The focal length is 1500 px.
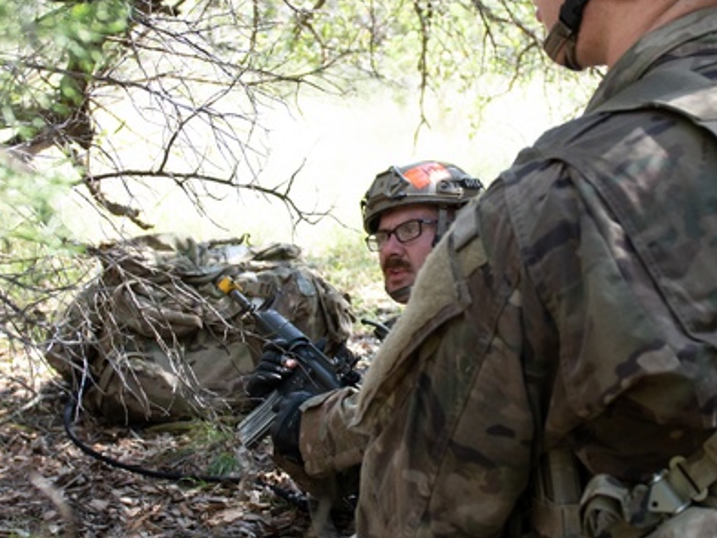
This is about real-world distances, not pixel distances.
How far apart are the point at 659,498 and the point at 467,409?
1.09ft

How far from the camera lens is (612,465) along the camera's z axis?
2381 millimetres

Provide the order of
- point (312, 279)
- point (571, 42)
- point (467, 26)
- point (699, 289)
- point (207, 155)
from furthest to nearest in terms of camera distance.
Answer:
1. point (467, 26)
2. point (312, 279)
3. point (207, 155)
4. point (571, 42)
5. point (699, 289)

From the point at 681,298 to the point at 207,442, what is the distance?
13.3ft

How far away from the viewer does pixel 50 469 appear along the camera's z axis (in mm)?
5790

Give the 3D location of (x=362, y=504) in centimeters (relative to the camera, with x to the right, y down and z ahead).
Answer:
(1, 41, 265)

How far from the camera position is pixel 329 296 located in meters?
6.06

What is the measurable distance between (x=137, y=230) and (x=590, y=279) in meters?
3.65

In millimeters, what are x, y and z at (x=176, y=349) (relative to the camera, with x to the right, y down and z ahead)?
(-670, 295, 5630)

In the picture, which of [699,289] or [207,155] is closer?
[699,289]

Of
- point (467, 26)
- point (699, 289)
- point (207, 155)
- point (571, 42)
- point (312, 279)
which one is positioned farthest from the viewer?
point (467, 26)

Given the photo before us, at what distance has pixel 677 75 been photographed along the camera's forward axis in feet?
8.02

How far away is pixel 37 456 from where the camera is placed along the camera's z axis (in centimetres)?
591

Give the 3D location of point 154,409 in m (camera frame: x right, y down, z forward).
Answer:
(-0.82, 0.56, 6.13)

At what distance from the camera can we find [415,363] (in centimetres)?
247

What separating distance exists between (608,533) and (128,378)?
3.68 m

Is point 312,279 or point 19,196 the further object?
point 312,279

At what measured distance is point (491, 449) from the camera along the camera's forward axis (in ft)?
7.88

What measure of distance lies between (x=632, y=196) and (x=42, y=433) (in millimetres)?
4195

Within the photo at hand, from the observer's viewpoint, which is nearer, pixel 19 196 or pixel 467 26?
pixel 19 196

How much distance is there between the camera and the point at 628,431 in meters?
2.34

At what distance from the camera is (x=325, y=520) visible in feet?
15.6

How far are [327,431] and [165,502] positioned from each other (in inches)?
54.8
